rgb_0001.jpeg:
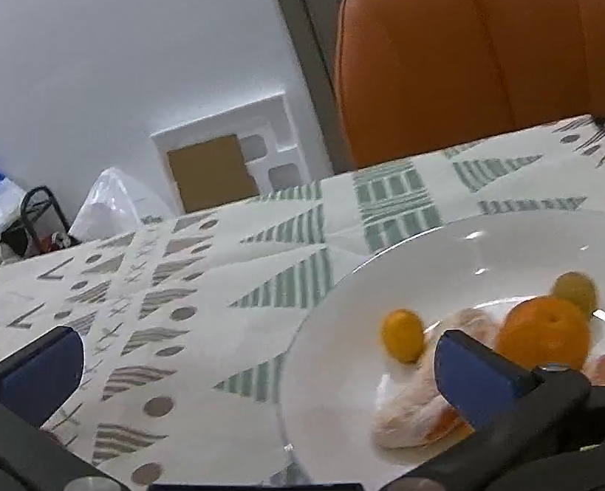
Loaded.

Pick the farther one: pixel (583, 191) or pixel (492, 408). pixel (583, 191)
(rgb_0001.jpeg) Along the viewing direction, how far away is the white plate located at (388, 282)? 30.1 cm
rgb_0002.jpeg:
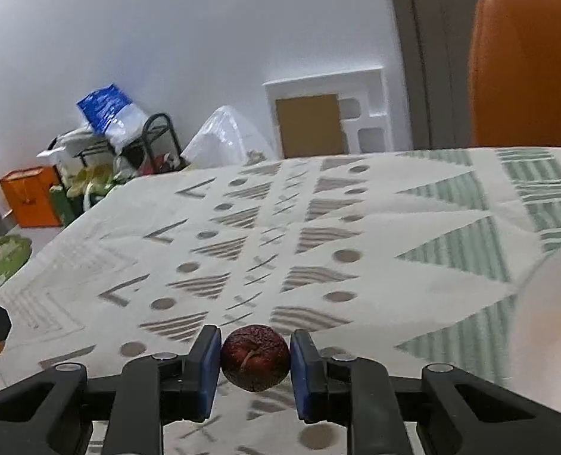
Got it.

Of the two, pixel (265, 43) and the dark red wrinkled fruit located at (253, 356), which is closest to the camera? the dark red wrinkled fruit located at (253, 356)
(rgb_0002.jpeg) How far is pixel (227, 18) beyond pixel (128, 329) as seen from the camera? 127.8 cm
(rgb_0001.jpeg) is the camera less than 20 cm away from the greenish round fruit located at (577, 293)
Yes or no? no
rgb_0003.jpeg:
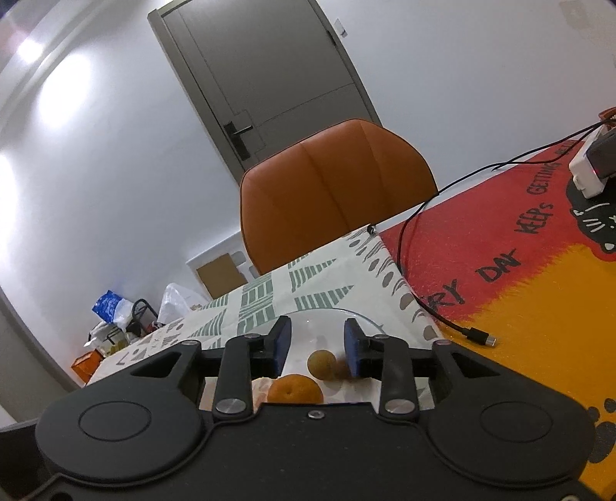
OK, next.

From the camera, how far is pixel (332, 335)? 24.4 cm
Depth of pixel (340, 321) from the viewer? 24.1 cm
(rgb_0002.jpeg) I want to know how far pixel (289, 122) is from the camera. 167.0 cm
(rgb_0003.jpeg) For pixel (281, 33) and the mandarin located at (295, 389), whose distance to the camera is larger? pixel (281, 33)
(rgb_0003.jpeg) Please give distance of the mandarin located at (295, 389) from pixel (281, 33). 170.8 cm
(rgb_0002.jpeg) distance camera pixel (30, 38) 182.4 cm
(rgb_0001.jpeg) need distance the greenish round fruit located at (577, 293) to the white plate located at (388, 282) 10.3 cm
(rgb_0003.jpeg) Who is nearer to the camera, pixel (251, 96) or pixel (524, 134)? pixel (524, 134)
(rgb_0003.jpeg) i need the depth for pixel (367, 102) 146.3 cm
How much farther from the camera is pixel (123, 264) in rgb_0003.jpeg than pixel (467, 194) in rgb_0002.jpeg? 129.4 cm
